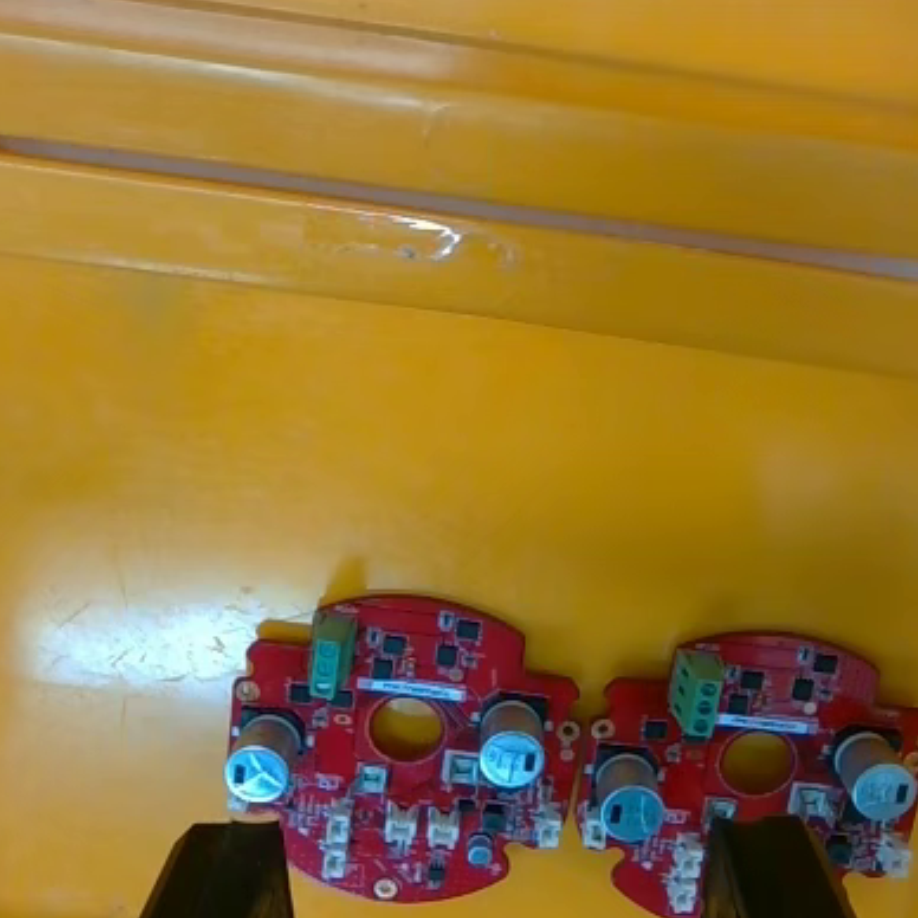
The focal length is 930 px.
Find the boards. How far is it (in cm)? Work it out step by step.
Position in the image: (405, 746)
Edges: (233, 732), (577, 765)
Apparent size = sqrt((577 - 233)**2 + (765 - 732)**2) = 346 px
True size ~ 9.0 cm
Distance = focal length * true size / apparent size = 930 * 9.0 / 346 = 24.2 cm
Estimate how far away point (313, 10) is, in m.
0.18
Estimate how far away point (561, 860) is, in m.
0.27
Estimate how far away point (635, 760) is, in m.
0.24
